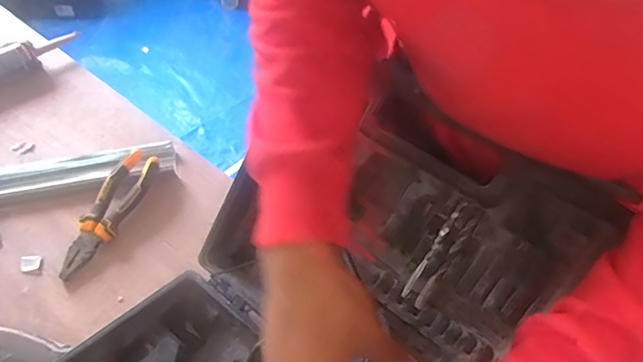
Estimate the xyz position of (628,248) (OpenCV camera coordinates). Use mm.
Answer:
(205, 45, 323)

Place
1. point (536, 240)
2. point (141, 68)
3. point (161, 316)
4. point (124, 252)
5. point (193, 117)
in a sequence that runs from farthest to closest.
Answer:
1. point (141, 68)
2. point (193, 117)
3. point (124, 252)
4. point (161, 316)
5. point (536, 240)

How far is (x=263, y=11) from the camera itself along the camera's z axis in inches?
13.66

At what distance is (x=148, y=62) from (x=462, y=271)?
1.898 metres

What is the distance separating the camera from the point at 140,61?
6.743ft

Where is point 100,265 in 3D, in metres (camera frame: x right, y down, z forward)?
(-0.288, 0.110, 0.633)

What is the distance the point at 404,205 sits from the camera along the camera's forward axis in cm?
49.6

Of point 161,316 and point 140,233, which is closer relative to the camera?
point 161,316

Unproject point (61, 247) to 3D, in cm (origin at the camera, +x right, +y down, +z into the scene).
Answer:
(-34.8, 8.9, 64.7)

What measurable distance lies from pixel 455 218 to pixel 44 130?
2.151ft

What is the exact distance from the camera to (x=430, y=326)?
1.610 ft

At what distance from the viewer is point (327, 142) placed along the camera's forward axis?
1.060ft

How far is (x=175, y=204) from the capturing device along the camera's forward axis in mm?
707

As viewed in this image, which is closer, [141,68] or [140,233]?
[140,233]

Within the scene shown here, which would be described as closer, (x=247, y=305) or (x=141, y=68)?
(x=247, y=305)

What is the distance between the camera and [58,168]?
0.724 metres

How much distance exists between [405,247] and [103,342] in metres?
0.318

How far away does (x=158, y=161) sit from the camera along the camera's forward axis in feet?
2.295

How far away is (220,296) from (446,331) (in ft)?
0.818

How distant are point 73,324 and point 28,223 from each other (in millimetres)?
178

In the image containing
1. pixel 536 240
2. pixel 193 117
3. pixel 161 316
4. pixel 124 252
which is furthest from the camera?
pixel 193 117

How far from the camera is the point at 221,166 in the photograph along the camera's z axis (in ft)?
5.596

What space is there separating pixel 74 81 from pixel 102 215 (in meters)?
0.325
